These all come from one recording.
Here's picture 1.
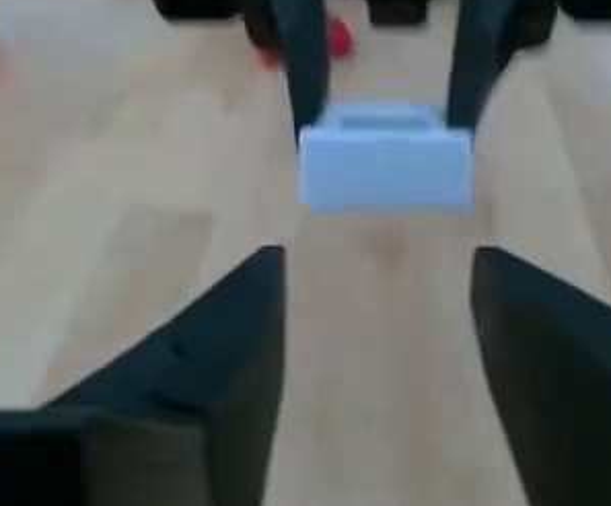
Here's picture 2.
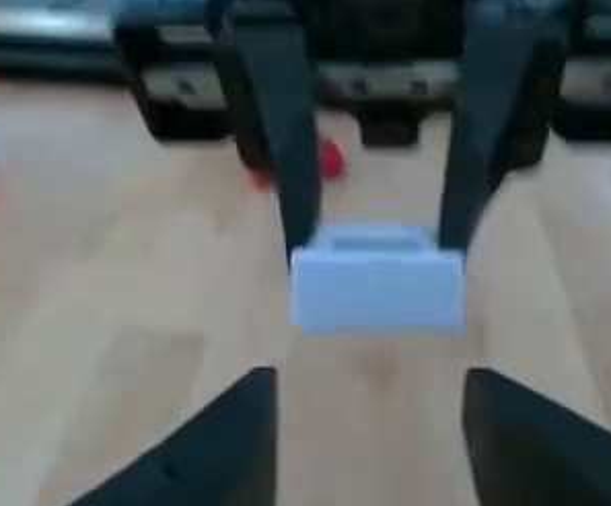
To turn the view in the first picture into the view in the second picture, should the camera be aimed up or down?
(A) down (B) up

(B) up

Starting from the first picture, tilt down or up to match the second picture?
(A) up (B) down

(A) up

